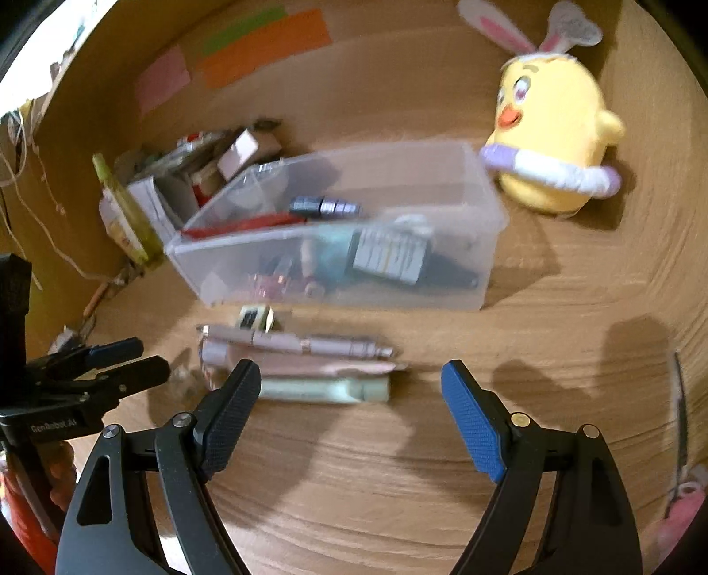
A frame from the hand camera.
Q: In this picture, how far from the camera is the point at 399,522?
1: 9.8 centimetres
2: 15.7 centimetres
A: 1: 9.8 centimetres
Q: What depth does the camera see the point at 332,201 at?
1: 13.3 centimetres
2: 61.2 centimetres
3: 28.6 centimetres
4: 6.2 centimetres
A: 3: 28.6 centimetres
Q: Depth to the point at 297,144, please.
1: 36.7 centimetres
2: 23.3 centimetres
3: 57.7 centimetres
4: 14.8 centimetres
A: 1: 36.7 centimetres
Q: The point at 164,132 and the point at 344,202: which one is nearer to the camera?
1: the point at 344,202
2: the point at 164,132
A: 1: the point at 344,202
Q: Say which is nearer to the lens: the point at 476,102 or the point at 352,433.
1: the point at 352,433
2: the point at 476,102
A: 1: the point at 352,433
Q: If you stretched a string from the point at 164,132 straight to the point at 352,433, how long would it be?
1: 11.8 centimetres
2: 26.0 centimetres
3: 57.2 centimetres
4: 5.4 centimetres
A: 3: 57.2 centimetres
